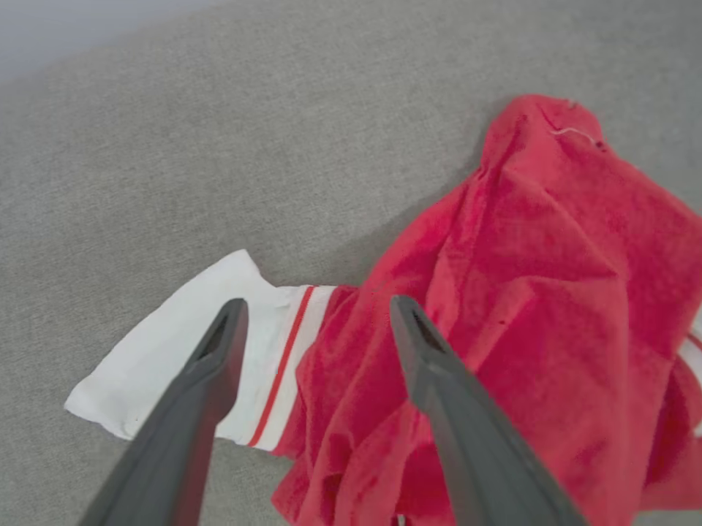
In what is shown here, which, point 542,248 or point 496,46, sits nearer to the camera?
point 542,248

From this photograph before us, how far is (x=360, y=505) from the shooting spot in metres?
0.154

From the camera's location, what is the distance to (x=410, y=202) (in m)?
0.211

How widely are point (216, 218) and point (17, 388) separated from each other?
0.157 metres

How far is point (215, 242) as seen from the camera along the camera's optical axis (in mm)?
205

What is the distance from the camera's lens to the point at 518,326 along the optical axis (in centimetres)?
17.6

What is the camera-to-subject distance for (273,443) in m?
0.190

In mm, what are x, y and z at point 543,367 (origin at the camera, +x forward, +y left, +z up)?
(167, -86, -47)

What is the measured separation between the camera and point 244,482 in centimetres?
19.9

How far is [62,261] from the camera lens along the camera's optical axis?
0.660 ft

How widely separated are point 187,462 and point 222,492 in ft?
0.581

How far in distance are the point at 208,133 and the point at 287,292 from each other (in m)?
0.110

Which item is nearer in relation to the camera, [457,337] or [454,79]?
[457,337]

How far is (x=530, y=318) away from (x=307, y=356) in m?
0.110

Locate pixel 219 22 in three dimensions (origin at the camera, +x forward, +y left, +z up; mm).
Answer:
(225, 87, 160)

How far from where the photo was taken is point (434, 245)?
20.2 centimetres

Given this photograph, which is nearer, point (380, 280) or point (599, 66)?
point (380, 280)

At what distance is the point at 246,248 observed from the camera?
0.205m

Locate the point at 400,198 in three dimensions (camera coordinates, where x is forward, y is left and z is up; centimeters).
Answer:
(21.2, -2.8, 3.8)

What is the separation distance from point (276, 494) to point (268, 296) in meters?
0.104

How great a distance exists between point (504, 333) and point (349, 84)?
16.7 centimetres
